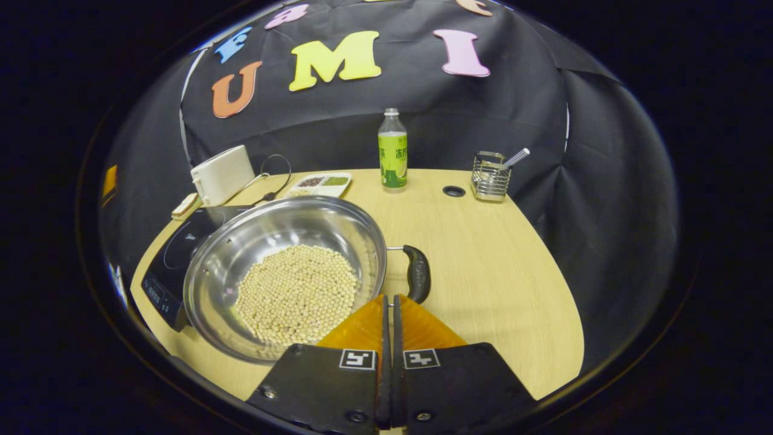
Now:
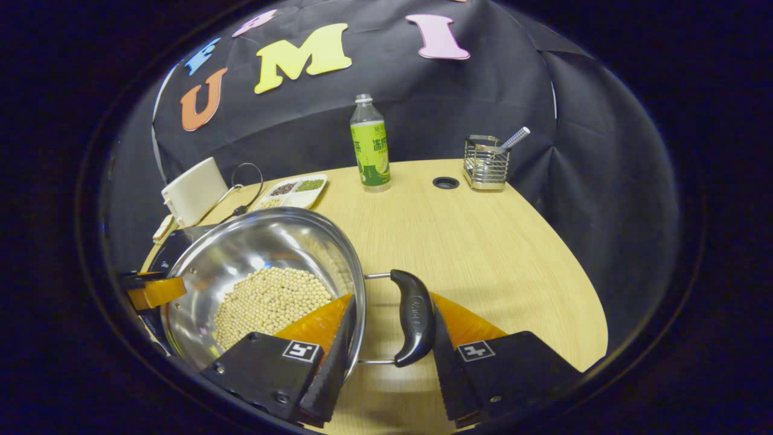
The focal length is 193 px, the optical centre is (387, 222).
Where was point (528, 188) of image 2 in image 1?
[532, 203]
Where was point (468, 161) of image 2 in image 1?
[475, 174]
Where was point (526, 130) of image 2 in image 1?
[527, 151]
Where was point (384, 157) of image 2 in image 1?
[404, 164]
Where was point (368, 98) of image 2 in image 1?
[395, 112]
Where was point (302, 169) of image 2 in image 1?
[329, 166]
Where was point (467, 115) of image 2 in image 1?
[483, 130]
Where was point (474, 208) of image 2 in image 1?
[475, 215]
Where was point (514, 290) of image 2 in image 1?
[495, 281]
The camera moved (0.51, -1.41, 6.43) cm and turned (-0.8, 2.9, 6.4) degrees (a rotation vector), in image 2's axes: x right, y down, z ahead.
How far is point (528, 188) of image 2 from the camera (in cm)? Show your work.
Match in image 1: (532, 203)
Lens distortion: too large to triangulate
Estimated depth ≈ 67.4 cm
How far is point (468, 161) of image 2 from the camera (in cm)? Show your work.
Match in image 1: (475, 174)
Lens distortion: too large to triangulate
Estimated depth ≈ 36.4 cm
